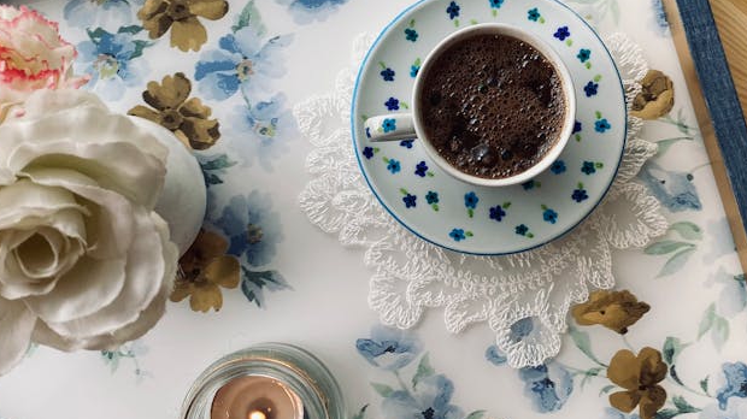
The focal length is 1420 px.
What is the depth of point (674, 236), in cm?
59.9
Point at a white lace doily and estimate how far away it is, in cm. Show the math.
Position in the image: (458, 276)
Edge pixels: (299, 200), (642, 247)
Apparent size = √((642 - 299)² + (247 - 200)²) = 346 px
Real size ≈ 14.6 cm
Distance from the camera = focal length · real size / apparent size = 1420 · 14.6 / 346 = 59.9 cm
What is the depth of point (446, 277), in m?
0.596
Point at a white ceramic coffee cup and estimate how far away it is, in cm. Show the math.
Position in the image: (416, 121)
Edge pixels: (365, 133), (570, 84)
Apparent size = √((570 - 365)² + (133 - 84)²) = 211 px
Real size ≈ 8.4 cm
Distance from the camera = focal length · real size / apparent size = 1420 · 8.4 / 211 = 56.5 cm
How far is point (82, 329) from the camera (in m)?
0.481
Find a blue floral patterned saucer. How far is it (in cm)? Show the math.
Position in the image: (489, 204)
Edge pixels: (405, 11), (566, 230)
Apparent size = √((566 - 405)² + (230 - 11)²) = 272 px
Real size ≈ 11.4 cm
Distance from the camera = focal length · real size / apparent size = 1420 · 11.4 / 272 = 59.5 cm
